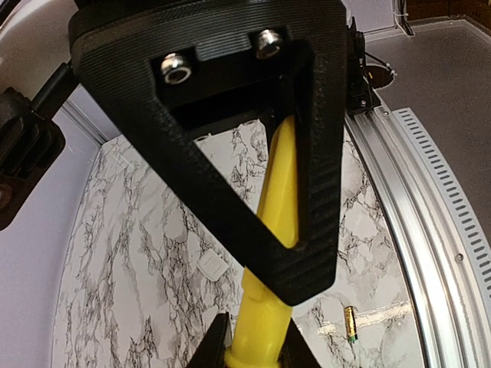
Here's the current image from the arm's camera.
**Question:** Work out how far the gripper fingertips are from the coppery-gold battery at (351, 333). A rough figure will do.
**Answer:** roughly 0.23m

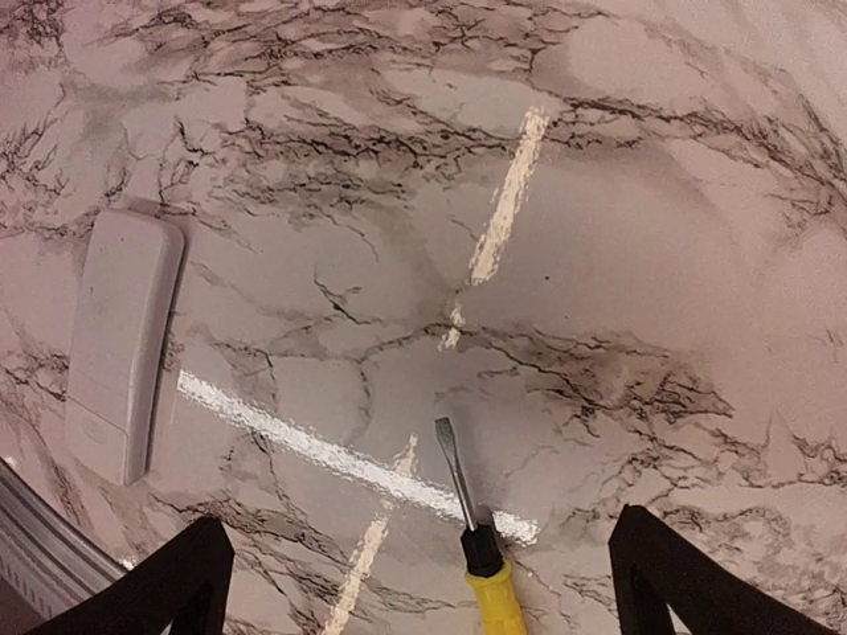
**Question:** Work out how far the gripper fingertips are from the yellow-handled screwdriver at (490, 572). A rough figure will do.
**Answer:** roughly 0.09m

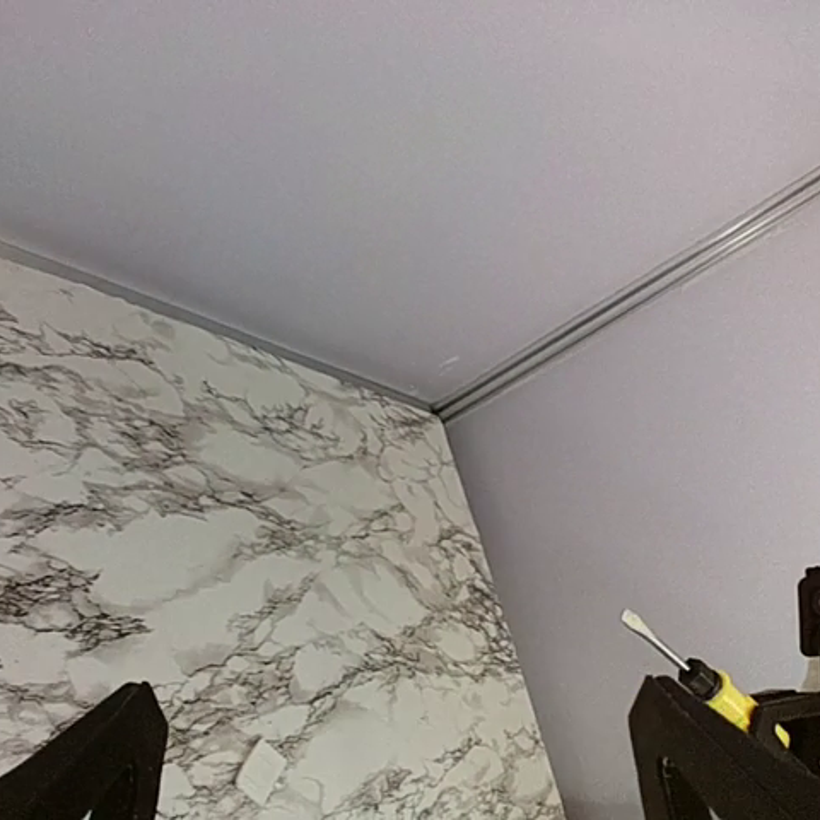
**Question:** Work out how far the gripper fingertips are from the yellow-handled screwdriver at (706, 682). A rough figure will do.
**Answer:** roughly 0.18m

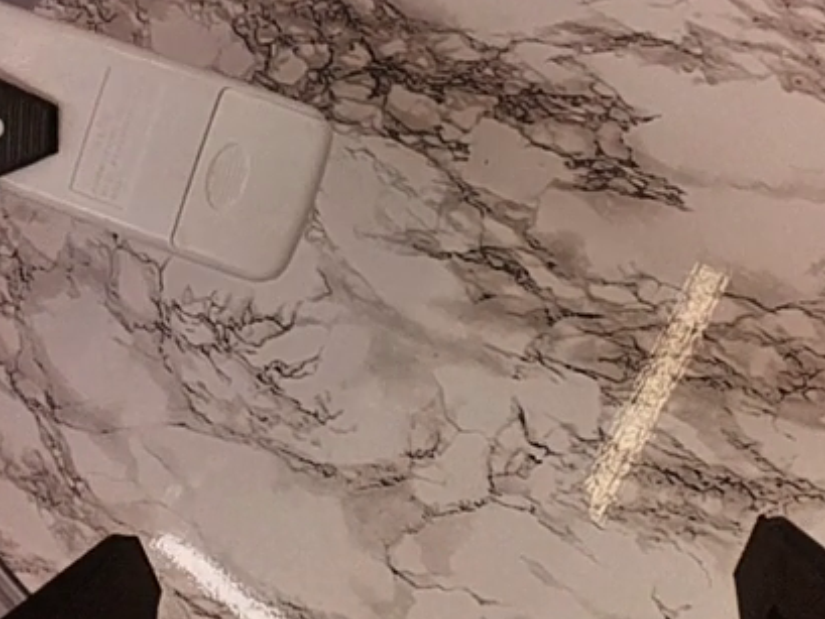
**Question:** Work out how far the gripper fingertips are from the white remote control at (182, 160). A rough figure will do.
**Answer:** roughly 0.14m

